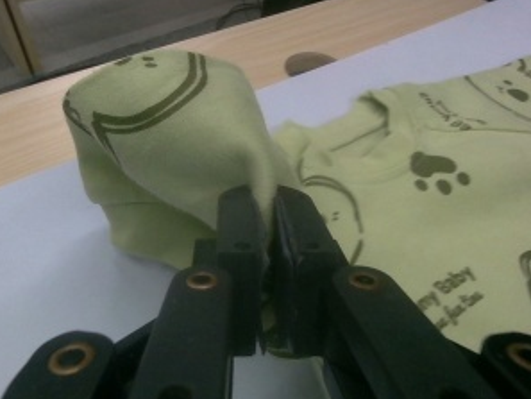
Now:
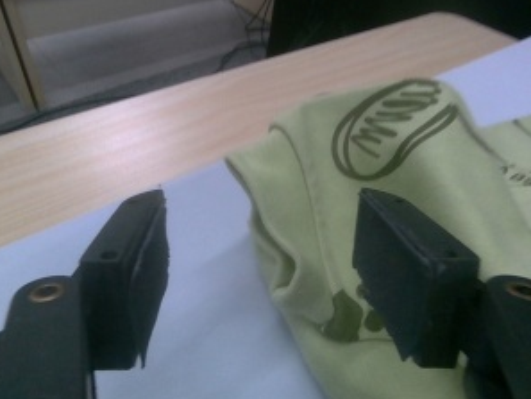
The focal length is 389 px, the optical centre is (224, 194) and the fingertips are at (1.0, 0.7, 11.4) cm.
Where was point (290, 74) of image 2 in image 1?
[271, 34]
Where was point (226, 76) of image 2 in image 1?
[211, 36]
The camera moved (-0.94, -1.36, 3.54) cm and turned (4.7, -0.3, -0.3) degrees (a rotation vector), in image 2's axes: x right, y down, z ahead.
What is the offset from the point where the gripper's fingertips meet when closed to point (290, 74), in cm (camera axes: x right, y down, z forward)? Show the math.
Same point in image 1: (271, 34)
Lens distortion: small
With the camera's turn undone = (271, 34) rotated by (-4.7, 0.3, 0.3) degrees = (272, 70)
Disparity in x = 272 - 290 = -18 px
Pixels from centre = 272 - 224 = 48 px
Depth = (focal length * move right - pixels from centre * move ahead) / disparity = (389 * (-0.94) - 48 * 3.54) / (-18) = (-365.66 - 169.92) / (-18) = -535.58 / (-18) = 29.8 cm
Right of the camera = (x - centre x) * depth / focal length = (290 - 224) * 29.8 / 389 = 5.1 cm
Down from the camera = (y - centre y) * depth / focal length = (74 - 194) * 29.8 / 389 = -9.2 cm
Offset = (right, down, depth) - fingertips = (5.1, -9.2, 29.8) - (1.0, 0.7, 11.4) = (4.1, -9.9, 18.4) cm
Is that point where the fingertips would close? no
